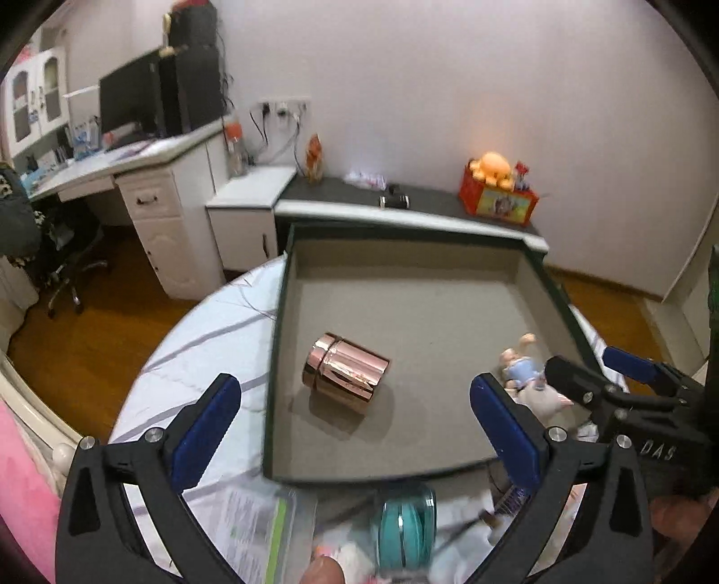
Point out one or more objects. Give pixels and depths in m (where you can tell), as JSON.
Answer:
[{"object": "dark-rimmed tray", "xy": [405, 296], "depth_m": 0.289}, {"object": "paper pack", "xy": [256, 530]}, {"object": "teal tape roll", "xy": [407, 525], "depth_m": 0.111}, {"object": "rose-gold metal cup", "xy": [344, 372], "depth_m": 0.176}]

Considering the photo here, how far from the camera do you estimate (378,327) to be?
0.259 metres

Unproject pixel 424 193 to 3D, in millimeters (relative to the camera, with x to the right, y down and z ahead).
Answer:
(330, -471, 1190)

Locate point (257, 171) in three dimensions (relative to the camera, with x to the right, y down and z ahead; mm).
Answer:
(-453, -591, 1171)

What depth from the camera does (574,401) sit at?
10.3 centimetres

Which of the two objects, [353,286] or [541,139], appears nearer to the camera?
[353,286]

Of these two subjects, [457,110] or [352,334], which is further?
[457,110]

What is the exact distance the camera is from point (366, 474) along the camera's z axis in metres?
0.165

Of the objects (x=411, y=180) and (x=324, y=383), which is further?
(x=411, y=180)

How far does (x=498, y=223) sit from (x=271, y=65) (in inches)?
48.38

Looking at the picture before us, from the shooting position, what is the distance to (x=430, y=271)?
1.042 feet

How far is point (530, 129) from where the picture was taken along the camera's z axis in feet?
3.109

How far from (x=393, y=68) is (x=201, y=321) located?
1.198 metres

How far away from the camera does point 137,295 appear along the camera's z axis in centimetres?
115.8

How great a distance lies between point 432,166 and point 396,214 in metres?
0.406

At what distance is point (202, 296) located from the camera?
3.783 ft

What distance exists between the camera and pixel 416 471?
0.551 feet

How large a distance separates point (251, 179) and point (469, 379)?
47.51 inches
